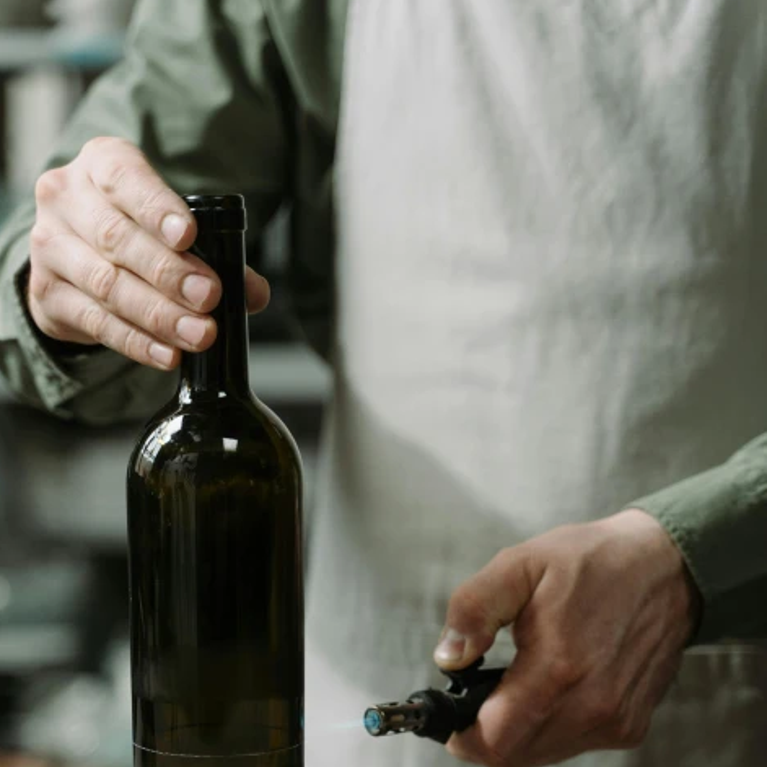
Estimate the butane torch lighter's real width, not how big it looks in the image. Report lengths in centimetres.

2.4

